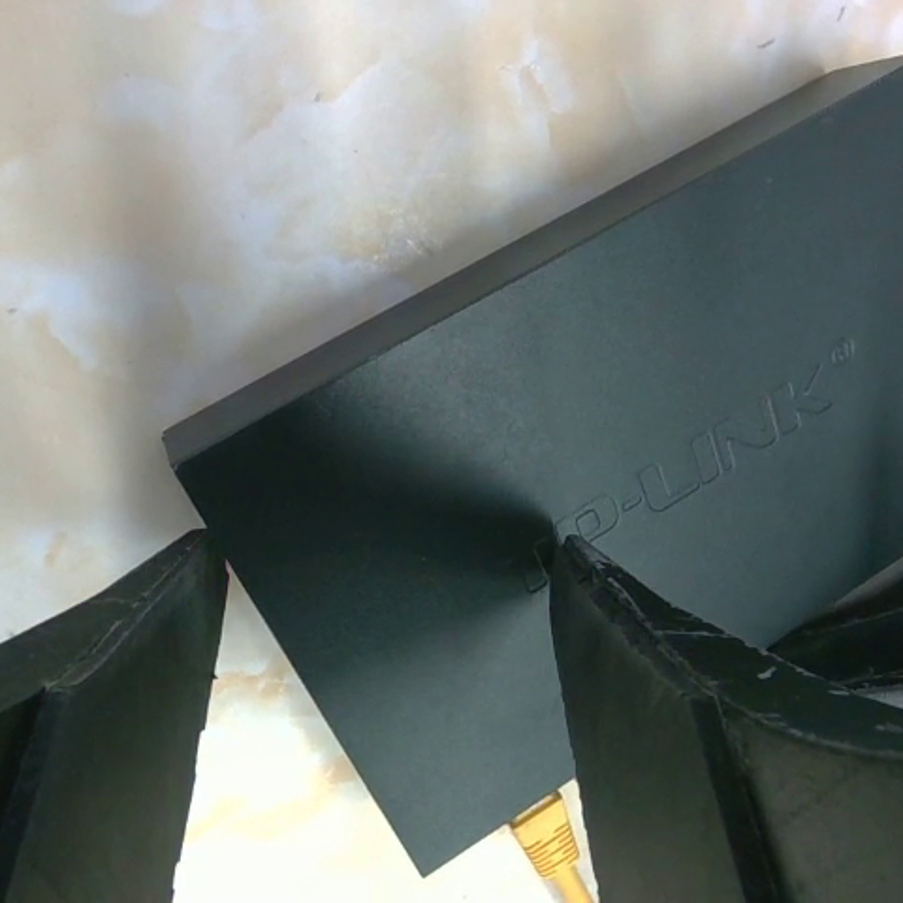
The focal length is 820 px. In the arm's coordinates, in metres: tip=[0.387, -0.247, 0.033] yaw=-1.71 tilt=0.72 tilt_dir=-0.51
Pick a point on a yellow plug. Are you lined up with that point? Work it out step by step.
Yellow plug: at (540, 828)
Spot straight below the gripper: (380, 557)
Offset right in the picture ≈ 0.040 m
Offset up in the picture ≈ -0.070 m
Picture right, in the arm's axes = (cos(yaw), sin(yaw)) = (cos(-1.71), sin(-1.71)) = (-0.139, -0.990)
Picture up, in the arm's axes = (-sin(yaw), cos(yaw)) = (0.990, -0.139)
Move = offset right * picture right + offset up * picture up = 0.040 * (-0.139, -0.990) + (-0.070) * (0.990, -0.139) = (-0.075, -0.030) m
Goal = tip + move = (0.387, -0.247) + (-0.075, -0.030) = (0.312, -0.277) m
Distance to move = sqrt((-0.075)^2 + (-0.030)^2) = 0.081 m
Lined up (within 0.02 m)? 0.081 >= 0.02, so no
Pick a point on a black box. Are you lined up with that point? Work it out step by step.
Black box: at (685, 384)
Spot straight below the gripper: (380, 557)
Offset right in the picture ≈ 0.056 m
Offset up in the picture ≈ 0.031 m
Picture right, in the arm's axes = (cos(yaw), sin(yaw)) = (cos(-1.71), sin(-1.71)) = (-0.139, -0.990)
Picture up, in the arm's axes = (-sin(yaw), cos(yaw)) = (0.990, -0.139)
Move = offset right * picture right + offset up * picture up = 0.056 * (-0.139, -0.990) + 0.031 * (0.990, -0.139) = (0.023, -0.060) m
Goal = tip + move = (0.387, -0.247) + (0.023, -0.060) = (0.410, -0.307) m
Distance to move = sqrt(0.023^2 + (-0.060)^2) = 0.064 m
Lined up (within 0.02 m)? 0.064 >= 0.02, so no
